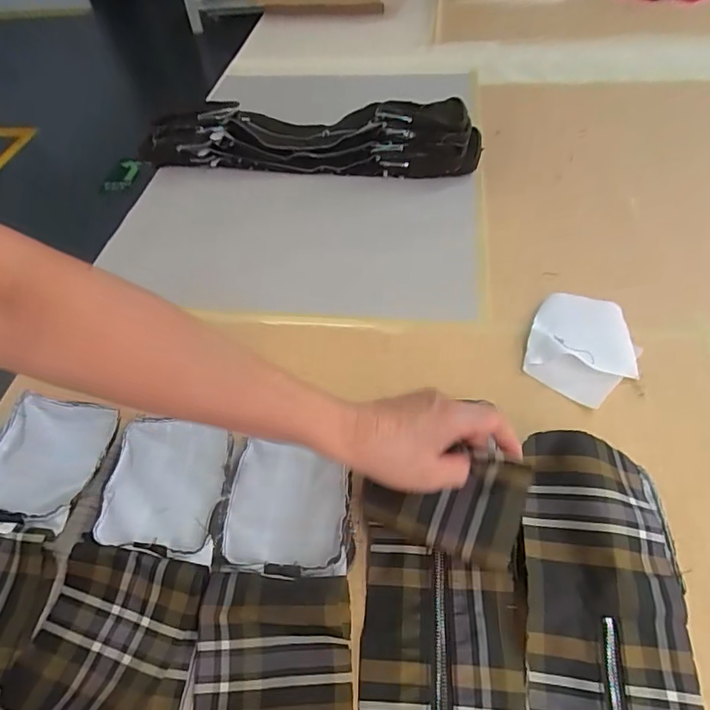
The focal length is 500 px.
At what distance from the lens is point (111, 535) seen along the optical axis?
42.5 centimetres

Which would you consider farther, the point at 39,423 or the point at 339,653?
the point at 39,423

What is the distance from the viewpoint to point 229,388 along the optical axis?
0.32 meters

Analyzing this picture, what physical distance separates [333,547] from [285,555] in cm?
4.1

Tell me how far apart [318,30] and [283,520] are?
1.07 metres

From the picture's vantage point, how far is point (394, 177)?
78.5 cm

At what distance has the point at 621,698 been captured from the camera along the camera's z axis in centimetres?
35.0

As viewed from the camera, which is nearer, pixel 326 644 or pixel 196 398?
pixel 196 398

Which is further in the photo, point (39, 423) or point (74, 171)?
point (74, 171)

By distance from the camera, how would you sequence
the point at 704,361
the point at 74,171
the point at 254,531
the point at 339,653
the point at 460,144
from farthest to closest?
the point at 74,171 > the point at 460,144 > the point at 704,361 > the point at 254,531 > the point at 339,653

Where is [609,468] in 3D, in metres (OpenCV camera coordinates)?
(0.213, 0.096, 0.421)

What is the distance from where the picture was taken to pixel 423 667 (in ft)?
1.22

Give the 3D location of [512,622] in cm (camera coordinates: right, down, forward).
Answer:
(12.2, 20.8, 38.7)

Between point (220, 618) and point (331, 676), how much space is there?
9.5 cm

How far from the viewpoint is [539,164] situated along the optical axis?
2.698 ft

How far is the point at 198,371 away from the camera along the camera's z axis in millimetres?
314

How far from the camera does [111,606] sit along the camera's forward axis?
0.41m

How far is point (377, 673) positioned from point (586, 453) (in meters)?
0.24

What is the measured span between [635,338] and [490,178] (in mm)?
359

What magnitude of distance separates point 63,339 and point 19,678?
283mm

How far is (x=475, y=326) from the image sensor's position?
1.925 feet

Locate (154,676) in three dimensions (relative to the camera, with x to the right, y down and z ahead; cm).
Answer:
(-15.1, 24.2, 37.2)

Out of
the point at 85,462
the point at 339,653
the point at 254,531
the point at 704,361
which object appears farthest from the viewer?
the point at 704,361
